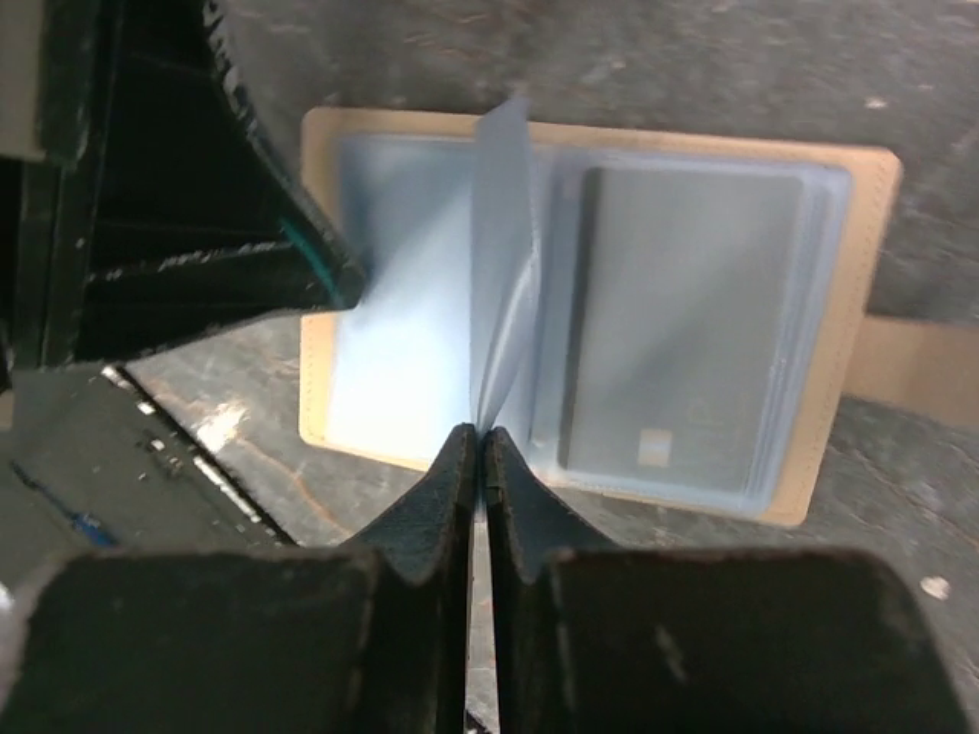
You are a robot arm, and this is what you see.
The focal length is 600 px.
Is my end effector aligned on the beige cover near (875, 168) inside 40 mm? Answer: No.
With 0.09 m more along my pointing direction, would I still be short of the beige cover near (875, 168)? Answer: No.
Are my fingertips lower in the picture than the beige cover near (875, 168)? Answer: Yes.
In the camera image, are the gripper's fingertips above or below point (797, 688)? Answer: Above.
